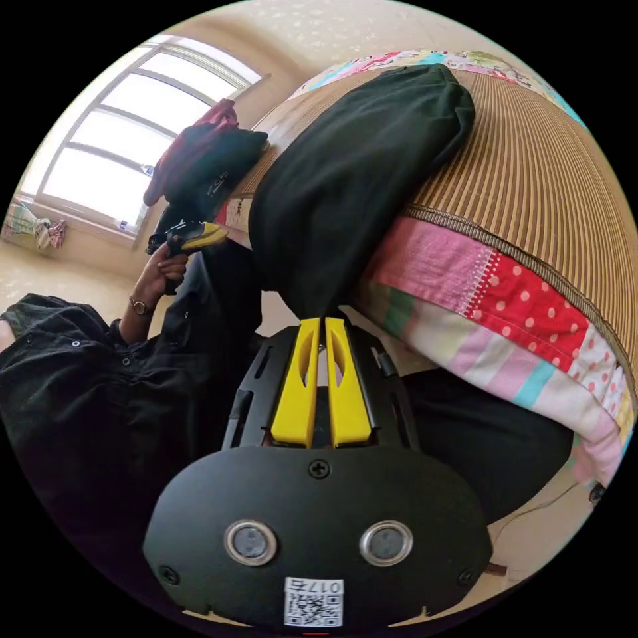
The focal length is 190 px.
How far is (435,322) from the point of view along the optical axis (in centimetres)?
16.1

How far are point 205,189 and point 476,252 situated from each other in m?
0.627

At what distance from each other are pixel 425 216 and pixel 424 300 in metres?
0.078

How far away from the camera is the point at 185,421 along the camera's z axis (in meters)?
0.200

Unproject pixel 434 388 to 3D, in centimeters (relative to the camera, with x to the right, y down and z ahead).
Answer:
(12.8, 6.9, 17.9)

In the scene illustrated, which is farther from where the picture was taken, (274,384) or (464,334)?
(464,334)

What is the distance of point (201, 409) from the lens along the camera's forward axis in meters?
0.222

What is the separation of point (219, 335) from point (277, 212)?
25.2 cm

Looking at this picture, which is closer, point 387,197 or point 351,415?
point 351,415

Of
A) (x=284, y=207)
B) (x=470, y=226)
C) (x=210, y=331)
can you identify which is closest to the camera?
(x=470, y=226)

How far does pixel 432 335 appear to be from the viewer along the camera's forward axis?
0.554 ft

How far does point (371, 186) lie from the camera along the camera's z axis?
15.8 cm

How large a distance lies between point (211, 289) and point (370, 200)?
363 millimetres

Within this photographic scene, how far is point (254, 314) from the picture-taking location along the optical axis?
450 mm

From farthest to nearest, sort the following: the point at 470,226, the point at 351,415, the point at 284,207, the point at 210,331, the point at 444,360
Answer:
the point at 210,331
the point at 284,207
the point at 444,360
the point at 470,226
the point at 351,415

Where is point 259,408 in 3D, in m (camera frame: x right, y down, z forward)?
(-0.023, 0.032, 0.066)

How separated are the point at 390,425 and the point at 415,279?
0.141 meters

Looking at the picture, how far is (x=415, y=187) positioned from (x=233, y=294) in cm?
39.2

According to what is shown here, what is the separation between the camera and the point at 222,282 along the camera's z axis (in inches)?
15.43

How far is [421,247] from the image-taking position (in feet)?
0.483

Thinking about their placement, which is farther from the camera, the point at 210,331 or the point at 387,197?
the point at 210,331

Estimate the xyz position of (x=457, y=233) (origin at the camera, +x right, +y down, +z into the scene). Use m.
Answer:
(0.117, -0.078, 0.122)

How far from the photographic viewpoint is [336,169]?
175 millimetres
